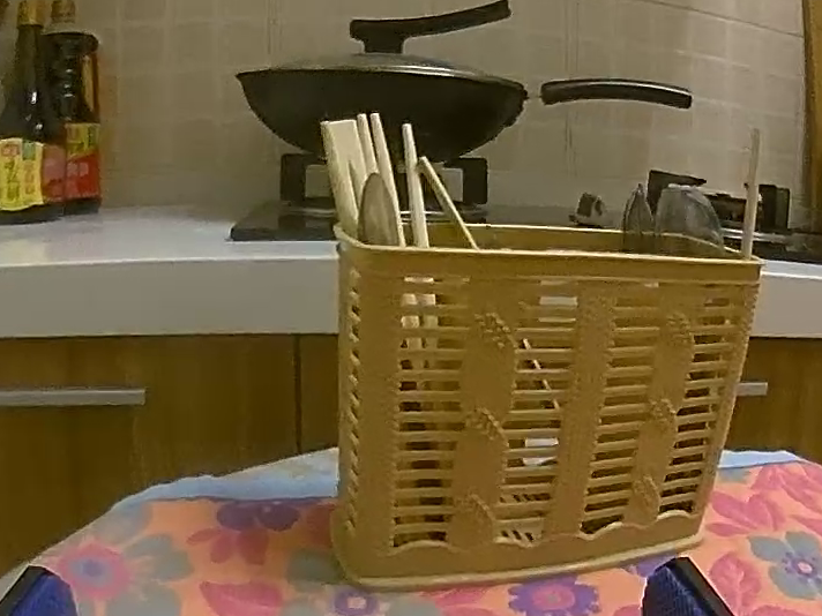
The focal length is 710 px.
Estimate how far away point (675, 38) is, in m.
0.98
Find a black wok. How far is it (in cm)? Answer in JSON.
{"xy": [454, 109], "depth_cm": 64.0}
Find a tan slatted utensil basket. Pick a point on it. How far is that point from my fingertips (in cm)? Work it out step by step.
Where the fingertips would meet: at (358, 561), depth ≈ 13.1 cm
Tan slatted utensil basket: at (537, 395), depth ≈ 27.4 cm
Ahead = object depth - fingertip depth = 27.4 - 13.1 = 14.3 cm
Right of the fingertips ≈ 7.0 cm
Down from the fingertips ≈ -2.8 cm
Total distance = sqrt(ahead^2 + right^2 + down^2) = sqrt(14.3^2 + 7.0^2 + (-2.8)^2) = 16.2 cm
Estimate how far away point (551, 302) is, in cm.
26.0
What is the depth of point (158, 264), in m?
0.44
